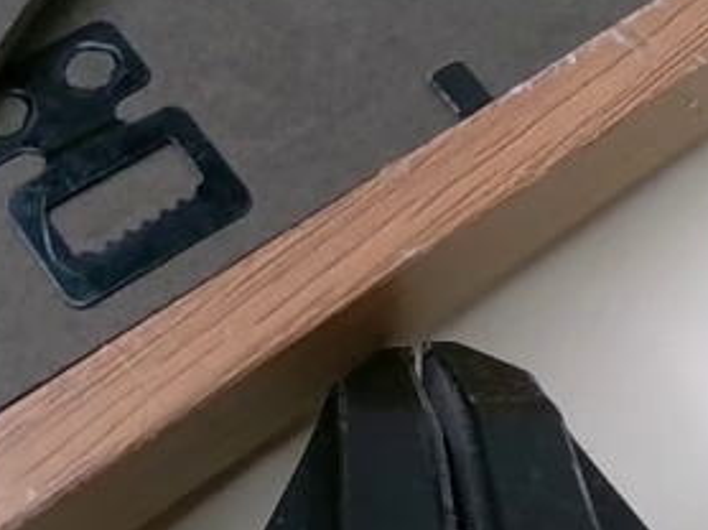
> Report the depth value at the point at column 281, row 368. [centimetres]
8.9 cm.
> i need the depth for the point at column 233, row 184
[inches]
3.9 in.
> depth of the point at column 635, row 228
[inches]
5.0 in.
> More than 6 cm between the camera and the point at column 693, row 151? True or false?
True.
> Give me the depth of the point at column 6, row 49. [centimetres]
10.6 cm.
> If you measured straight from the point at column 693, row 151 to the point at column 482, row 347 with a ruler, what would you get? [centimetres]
4.1 cm.
